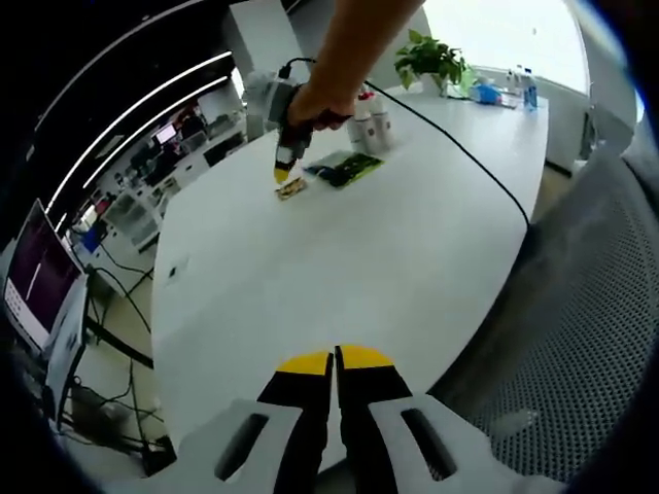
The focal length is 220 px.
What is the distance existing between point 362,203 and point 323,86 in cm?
17.7

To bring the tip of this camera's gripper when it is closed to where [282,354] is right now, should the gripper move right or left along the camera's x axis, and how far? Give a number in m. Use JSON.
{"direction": "left", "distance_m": 0.047}

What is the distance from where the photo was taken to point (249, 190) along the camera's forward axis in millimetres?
494

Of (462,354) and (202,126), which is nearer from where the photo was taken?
(462,354)

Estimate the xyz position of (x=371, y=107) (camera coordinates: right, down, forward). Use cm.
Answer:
(7.6, -28.2, 37.2)

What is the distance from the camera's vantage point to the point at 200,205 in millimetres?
565

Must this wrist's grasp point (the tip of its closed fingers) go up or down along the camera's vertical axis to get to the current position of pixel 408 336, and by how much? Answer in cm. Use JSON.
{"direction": "down", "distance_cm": 2.7}

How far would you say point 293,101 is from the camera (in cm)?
22.7

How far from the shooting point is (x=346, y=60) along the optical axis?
16.5 centimetres

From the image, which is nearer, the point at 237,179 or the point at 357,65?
the point at 357,65

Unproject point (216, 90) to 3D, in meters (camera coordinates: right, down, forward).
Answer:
(-2.950, -3.972, 3.855)

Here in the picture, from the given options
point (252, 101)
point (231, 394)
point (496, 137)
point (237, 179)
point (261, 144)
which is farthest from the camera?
point (261, 144)

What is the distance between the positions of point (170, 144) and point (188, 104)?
4.163 ft

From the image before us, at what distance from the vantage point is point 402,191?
0.312 metres

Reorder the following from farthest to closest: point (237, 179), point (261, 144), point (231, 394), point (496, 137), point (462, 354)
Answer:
point (261, 144) → point (237, 179) → point (496, 137) → point (231, 394) → point (462, 354)

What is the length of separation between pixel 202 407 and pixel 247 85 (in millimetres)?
396

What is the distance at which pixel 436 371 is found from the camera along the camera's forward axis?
0.462 feet

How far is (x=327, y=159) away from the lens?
1.535ft

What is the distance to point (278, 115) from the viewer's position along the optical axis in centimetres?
24.8

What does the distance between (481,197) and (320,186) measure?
0.276m

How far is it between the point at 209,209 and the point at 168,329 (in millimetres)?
354

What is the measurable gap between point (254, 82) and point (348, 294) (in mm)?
291

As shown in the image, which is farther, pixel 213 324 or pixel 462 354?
pixel 213 324

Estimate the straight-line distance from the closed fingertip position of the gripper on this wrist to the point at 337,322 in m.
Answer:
0.080

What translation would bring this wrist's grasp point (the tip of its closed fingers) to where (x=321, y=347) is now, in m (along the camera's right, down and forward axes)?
(-0.008, 0.042, 0.063)

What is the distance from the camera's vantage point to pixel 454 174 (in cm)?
30.9

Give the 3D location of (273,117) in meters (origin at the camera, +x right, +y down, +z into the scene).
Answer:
(-0.081, -0.175, 0.250)
